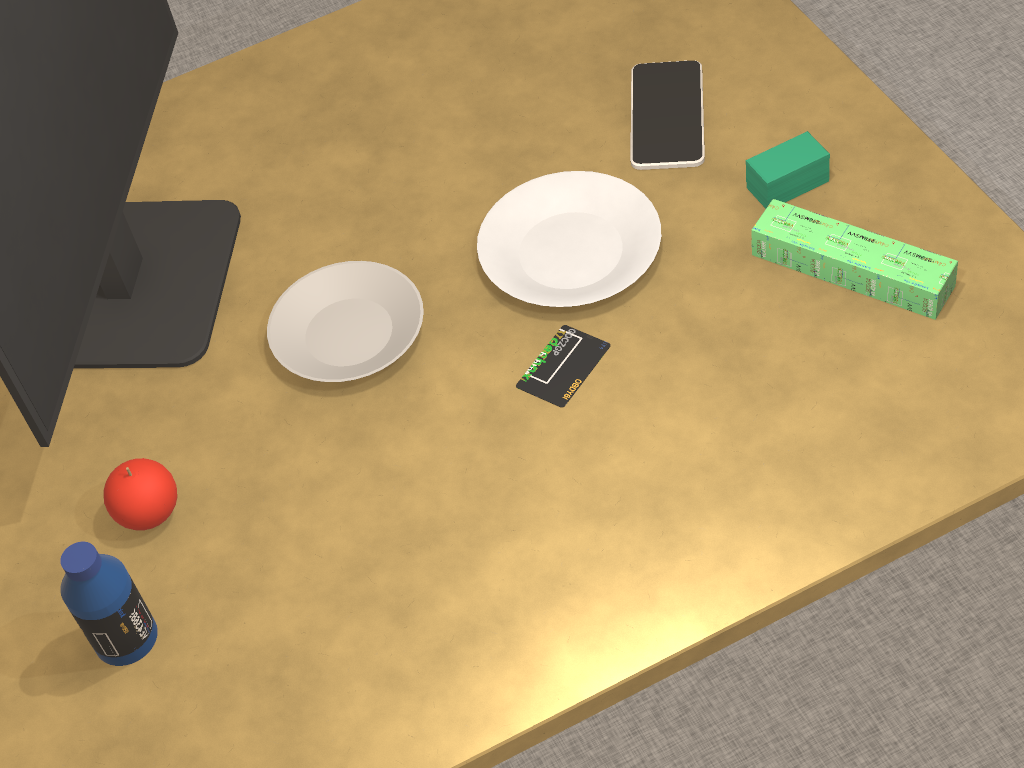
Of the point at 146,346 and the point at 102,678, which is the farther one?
the point at 146,346

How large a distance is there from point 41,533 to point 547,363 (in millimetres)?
490

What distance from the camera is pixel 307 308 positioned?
5.565 feet

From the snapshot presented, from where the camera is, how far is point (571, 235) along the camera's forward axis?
1.719 m

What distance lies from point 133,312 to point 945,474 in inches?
31.43

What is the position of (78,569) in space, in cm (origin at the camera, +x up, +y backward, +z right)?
(-14.9, -138.9, -34.8)

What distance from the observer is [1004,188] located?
2.668m

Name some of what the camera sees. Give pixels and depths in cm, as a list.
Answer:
- block (788, 170): 168.6 cm
- card (563, 366): 162.1 cm

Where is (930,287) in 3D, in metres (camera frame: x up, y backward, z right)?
(0.088, -1.577, 0.381)

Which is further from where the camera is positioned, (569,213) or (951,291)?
(569,213)

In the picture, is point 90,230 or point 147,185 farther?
point 147,185

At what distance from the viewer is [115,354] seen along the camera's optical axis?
1689mm

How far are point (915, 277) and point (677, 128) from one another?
1.078 feet

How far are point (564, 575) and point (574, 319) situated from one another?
0.942ft

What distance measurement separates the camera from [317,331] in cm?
168.2

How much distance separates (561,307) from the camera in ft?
5.471

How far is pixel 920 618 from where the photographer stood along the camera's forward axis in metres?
2.225

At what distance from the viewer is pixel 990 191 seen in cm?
266.8
